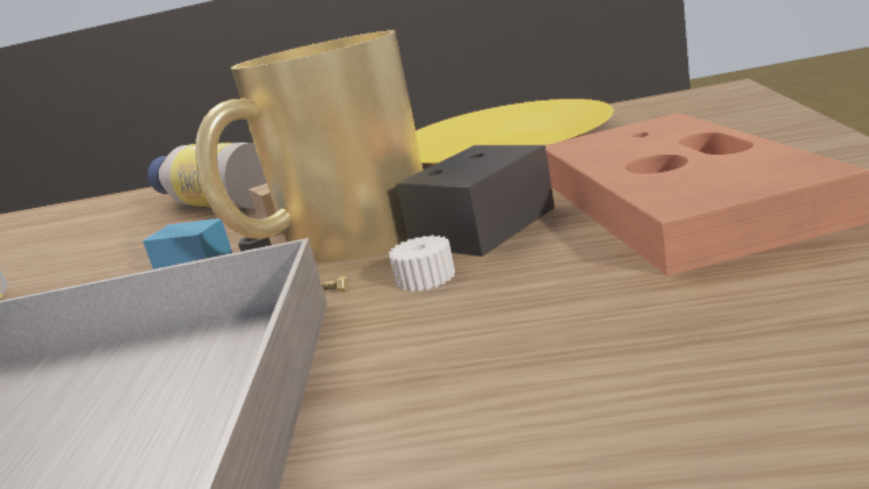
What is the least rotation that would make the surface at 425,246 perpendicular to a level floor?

87°

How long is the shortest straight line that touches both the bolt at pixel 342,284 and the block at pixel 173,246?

89 mm

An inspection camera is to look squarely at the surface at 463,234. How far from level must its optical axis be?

0°

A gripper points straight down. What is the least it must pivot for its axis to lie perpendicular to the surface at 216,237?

90°

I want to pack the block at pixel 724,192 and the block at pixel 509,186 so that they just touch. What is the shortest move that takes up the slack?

10 mm

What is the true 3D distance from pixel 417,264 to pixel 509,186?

68 mm

